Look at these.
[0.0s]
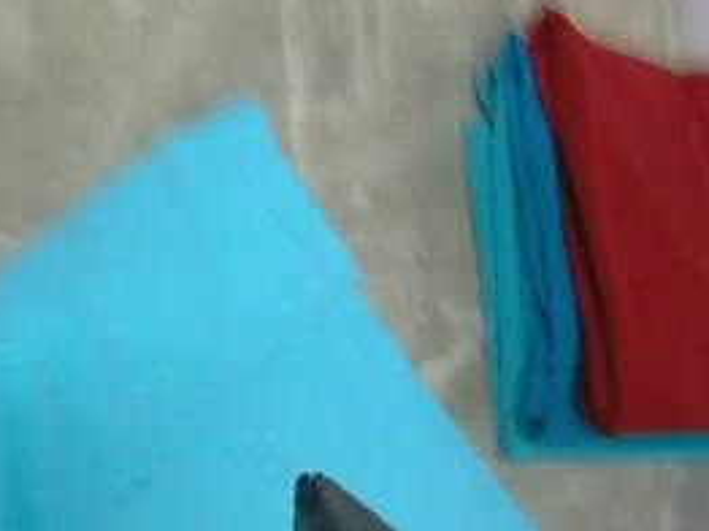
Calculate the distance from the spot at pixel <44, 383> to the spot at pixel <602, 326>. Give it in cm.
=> 28 cm
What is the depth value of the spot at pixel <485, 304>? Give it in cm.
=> 58 cm
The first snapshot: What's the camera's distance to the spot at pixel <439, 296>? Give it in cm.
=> 56 cm
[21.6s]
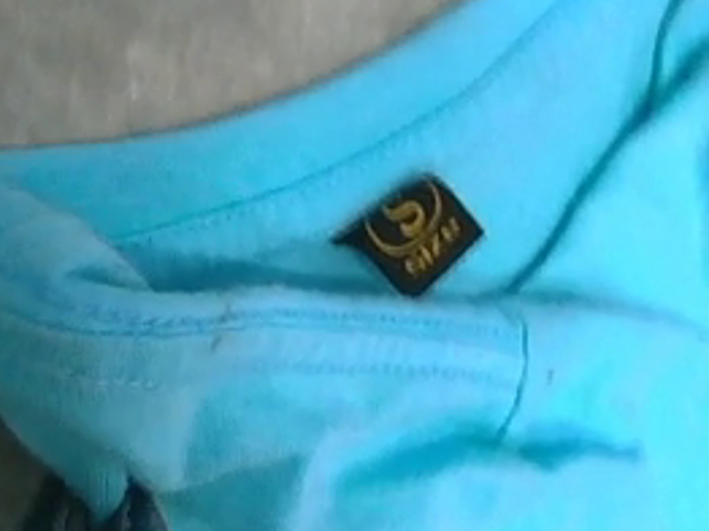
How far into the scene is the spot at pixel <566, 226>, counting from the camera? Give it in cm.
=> 20 cm
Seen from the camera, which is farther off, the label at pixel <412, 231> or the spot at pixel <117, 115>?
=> The label at pixel <412, 231>
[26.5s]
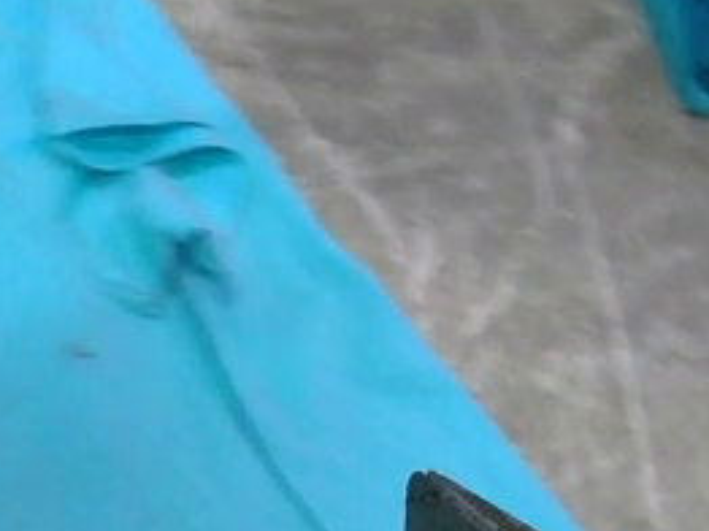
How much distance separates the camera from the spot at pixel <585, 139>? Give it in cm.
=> 60 cm
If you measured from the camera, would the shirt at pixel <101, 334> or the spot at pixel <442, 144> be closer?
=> The shirt at pixel <101, 334>
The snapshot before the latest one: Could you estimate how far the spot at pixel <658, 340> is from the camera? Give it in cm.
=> 22 cm
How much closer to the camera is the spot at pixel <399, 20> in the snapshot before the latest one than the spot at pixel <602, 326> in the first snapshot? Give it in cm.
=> 38 cm
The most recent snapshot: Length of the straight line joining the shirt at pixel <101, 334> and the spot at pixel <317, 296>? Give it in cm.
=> 10 cm
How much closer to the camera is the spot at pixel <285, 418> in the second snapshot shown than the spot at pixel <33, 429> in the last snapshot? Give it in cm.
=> 22 cm
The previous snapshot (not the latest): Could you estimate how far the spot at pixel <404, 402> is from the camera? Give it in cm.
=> 17 cm
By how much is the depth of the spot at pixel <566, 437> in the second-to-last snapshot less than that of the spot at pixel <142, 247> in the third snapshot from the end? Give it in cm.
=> 24 cm
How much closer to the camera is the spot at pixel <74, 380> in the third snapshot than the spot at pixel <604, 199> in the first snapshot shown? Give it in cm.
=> 17 cm
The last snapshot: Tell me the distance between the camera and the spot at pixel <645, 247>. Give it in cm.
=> 58 cm
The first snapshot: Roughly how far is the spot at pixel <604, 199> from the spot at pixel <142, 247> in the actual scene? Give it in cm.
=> 24 cm
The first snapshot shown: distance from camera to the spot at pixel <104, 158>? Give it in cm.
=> 45 cm
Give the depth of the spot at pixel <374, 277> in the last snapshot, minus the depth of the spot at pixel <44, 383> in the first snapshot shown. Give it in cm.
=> 8 cm
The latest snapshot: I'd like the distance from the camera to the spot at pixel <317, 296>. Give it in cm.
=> 46 cm
